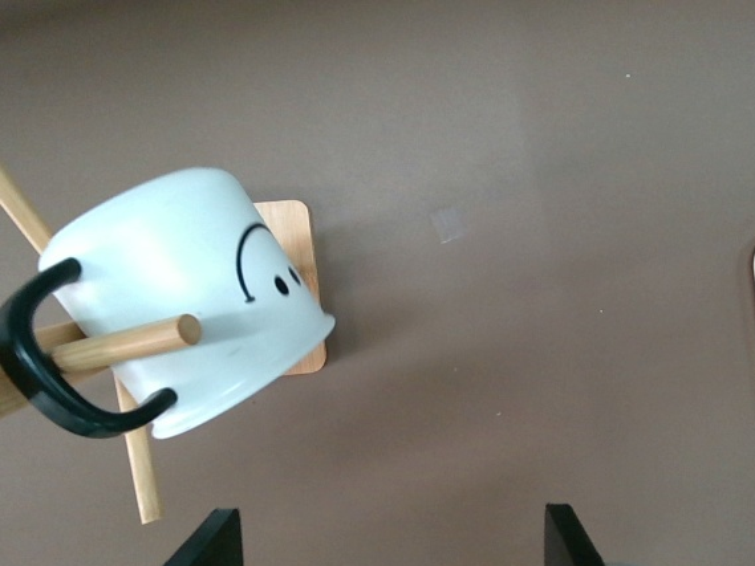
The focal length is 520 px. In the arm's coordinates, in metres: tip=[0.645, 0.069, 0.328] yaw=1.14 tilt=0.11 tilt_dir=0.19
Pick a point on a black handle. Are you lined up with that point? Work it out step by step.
Black handle: pixel (36, 377)
Where the gripper would land: (395, 328)
Gap right in the picture: about -0.113 m
Gap up in the picture: about 0.047 m (as if seen from straight overhead; perspective puts the point's pixel below the landing spot)
Picture right, in the arm's axes = (cos(yaw), sin(yaw)) = (cos(1.14), sin(1.14)) = (0.418, 0.909)
Picture up, in the arm's axes = (-sin(yaw), cos(yaw)) = (-0.909, 0.418)
Move = gap right * picture right + gap up * picture up = -0.113 * (0.418, 0.909) + 0.047 * (-0.909, 0.418) = (-0.090, -0.083) m
New position = tip + move = (0.645, 0.069) + (-0.090, -0.083) = (0.555, -0.014) m
Distance to move = sqrt((-0.090)^2 + (-0.083)^2) = 0.122 m
Lined up (within 0.02 m)? 0.122 >= 0.02, so no
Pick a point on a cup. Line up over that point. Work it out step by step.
Cup: pixel (181, 244)
Where the gripper would land: (395, 328)
Gap right in the picture: about -0.079 m
Gap up in the picture: about 0.087 m
Picture right, in the arm's axes = (cos(yaw), sin(yaw)) = (cos(1.14), sin(1.14)) = (0.418, 0.909)
Picture up, in the arm's axes = (-sin(yaw), cos(yaw)) = (-0.909, 0.418)
Move = gap right * picture right + gap up * picture up = -0.079 * (0.418, 0.909) + 0.087 * (-0.909, 0.418) = (-0.112, -0.035) m
New position = tip + move = (0.645, 0.069) + (-0.112, -0.035) = (0.533, 0.034) m
Distance to move = sqrt((-0.112)^2 + (-0.035)^2) = 0.117 m
Lined up already (within 0.02 m)? 0.117 >= 0.02, so no
